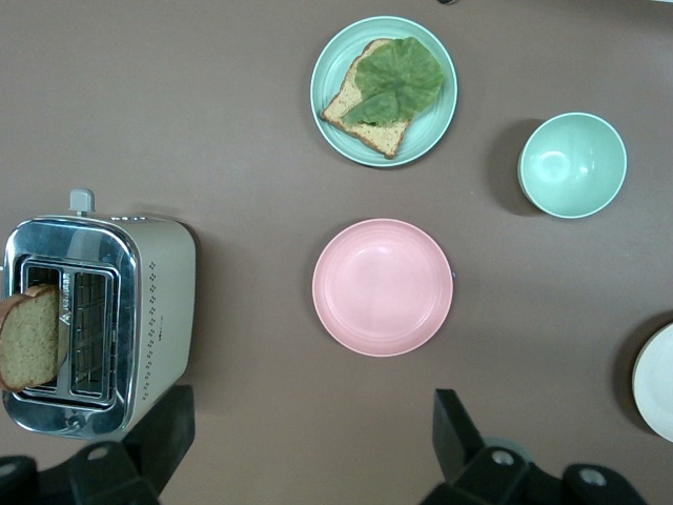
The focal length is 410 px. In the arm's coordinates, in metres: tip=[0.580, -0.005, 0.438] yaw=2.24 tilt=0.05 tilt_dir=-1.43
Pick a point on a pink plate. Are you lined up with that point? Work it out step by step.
Pink plate: at (383, 286)
Going straight down, the gripper lands at: (345, 279)
Gap right in the image ≈ 0.055 m
Gap up in the image ≈ -0.011 m
Image right, in the arm's axes = (cos(yaw), sin(yaw)) = (cos(2.24), sin(2.24)) = (-0.620, 0.784)
Image up, in the arm's axes = (-sin(yaw), cos(yaw)) = (-0.784, -0.620)
Move = gap right × image right + gap up × image up = 0.055 × (-0.620, 0.784) + (-0.011) × (-0.784, -0.620) = (-0.025, 0.050) m
Goal = tip + move = (0.580, -0.005) + (-0.025, 0.050) = (0.555, 0.045) m
Distance to move = √((-0.025)² + 0.050²) = 0.056 m
Lined up (within 0.02 m)? 0.056 ≥ 0.02, so no
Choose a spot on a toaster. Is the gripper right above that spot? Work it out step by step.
Toaster: at (97, 327)
Going straight down, the gripper lands at: (345, 279)
Gap right in the image ≈ -0.278 m
Gap up in the image ≈ -0.031 m
Image right, in the arm's axes = (cos(yaw), sin(yaw)) = (cos(2.24), sin(2.24)) = (-0.620, 0.784)
Image up, in the arm's axes = (-sin(yaw), cos(yaw)) = (-0.784, -0.620)
Move = gap right × image right + gap up × image up = -0.278 × (-0.620, 0.784) + (-0.031) × (-0.784, -0.620) = (0.197, -0.199) m
Goal = tip + move = (0.580, -0.005) + (0.197, -0.199) = (0.777, -0.204) m
Distance to move = √(0.197² + (-0.199)²) = 0.280 m
Lined up (within 0.02 m)? 0.280 ≥ 0.02, so no
